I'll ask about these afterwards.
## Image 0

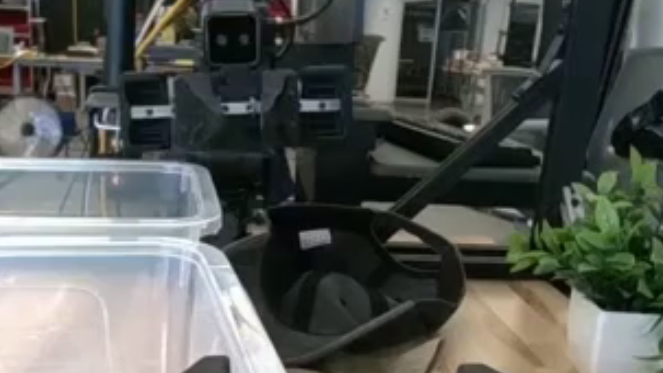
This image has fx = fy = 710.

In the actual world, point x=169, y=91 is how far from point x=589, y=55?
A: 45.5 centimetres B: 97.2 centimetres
A
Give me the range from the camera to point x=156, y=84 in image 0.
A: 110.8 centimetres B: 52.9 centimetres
B
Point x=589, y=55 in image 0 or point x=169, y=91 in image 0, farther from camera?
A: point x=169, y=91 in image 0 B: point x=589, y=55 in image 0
B
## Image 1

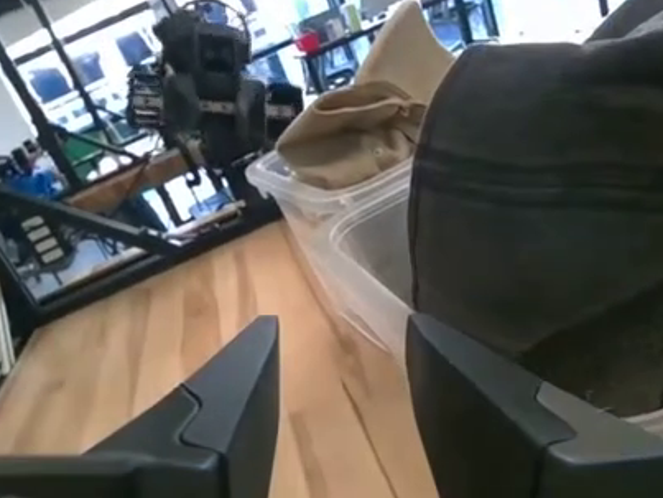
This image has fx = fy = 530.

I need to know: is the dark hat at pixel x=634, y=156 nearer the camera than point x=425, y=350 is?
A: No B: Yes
A
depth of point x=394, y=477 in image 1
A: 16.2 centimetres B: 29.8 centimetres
B
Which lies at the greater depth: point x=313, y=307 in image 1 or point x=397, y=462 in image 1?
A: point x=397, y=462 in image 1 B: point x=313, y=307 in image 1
B
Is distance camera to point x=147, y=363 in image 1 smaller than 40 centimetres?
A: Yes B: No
B
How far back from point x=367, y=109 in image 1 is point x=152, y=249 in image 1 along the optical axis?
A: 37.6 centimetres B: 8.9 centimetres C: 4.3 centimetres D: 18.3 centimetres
A
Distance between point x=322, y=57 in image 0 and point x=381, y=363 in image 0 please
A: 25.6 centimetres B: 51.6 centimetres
A
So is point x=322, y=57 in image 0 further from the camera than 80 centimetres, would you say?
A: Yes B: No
B
